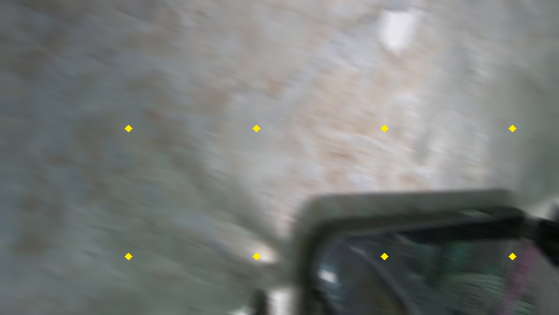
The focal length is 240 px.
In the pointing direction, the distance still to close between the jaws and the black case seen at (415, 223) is 2.2 cm.
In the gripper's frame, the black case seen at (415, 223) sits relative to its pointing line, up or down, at 1.8 cm up.
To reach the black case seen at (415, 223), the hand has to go right.
